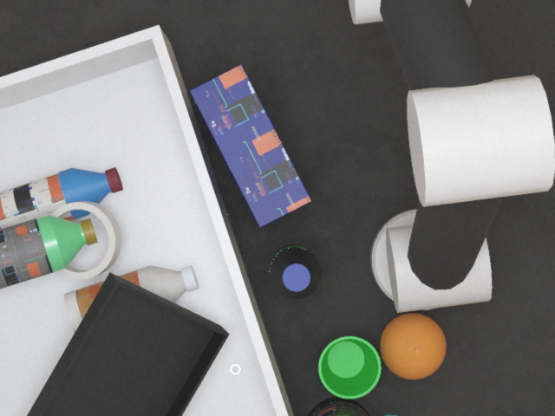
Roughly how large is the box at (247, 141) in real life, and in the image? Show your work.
True size: about 16.8 cm
Edge pixels: (215, 77), (285, 214)
Size in pixels = sqrt((285 - 215)^2 + (214 - 77)^2) = 154 px
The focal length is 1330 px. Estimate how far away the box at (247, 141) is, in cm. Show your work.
Depth = focal length * true size / size in pixels = 1330 * 16.8 / 154 = 145.1 cm
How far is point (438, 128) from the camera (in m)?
1.04
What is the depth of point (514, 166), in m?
1.05
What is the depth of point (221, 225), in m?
1.51
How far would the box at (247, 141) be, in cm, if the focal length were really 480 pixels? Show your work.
Depth = focal length * true size / size in pixels = 480 * 16.8 / 154 = 52.4 cm
